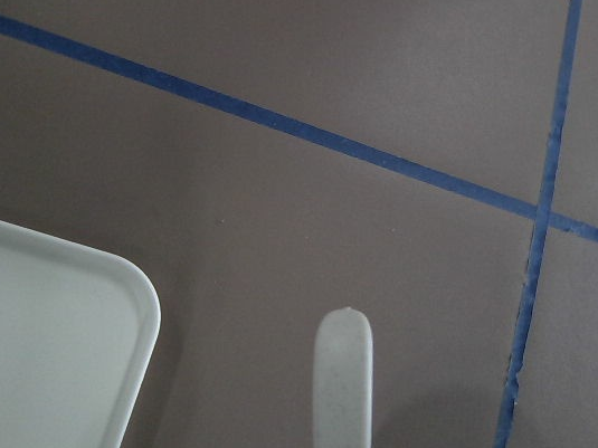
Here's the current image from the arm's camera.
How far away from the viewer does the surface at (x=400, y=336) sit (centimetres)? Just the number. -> 30.6
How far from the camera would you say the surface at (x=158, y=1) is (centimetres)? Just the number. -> 29.9
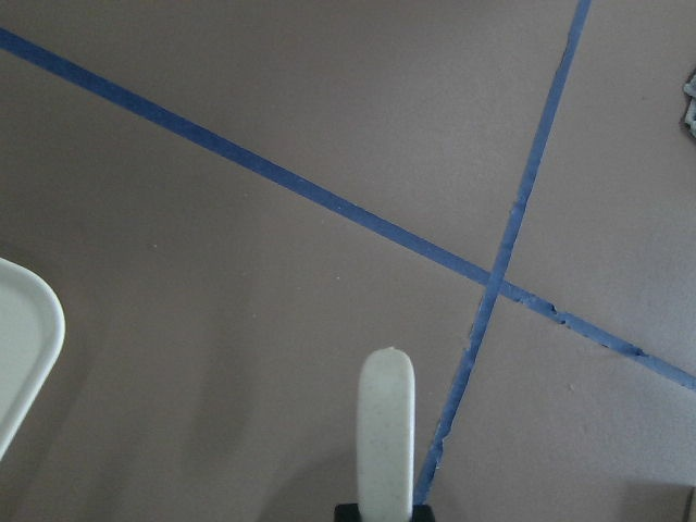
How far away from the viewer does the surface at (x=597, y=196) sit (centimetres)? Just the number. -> 36.3
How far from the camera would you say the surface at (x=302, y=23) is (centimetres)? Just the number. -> 30.6
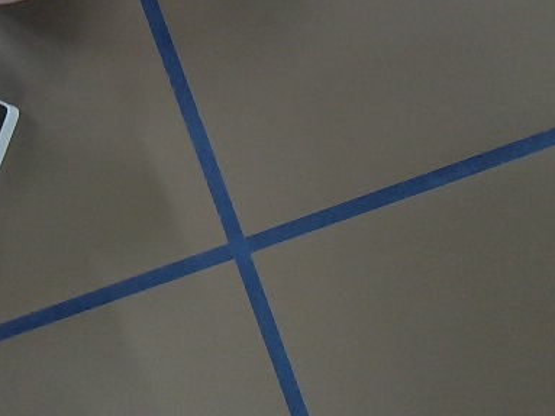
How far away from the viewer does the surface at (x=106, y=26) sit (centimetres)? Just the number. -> 39.7
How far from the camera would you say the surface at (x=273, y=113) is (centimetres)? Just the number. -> 39.6
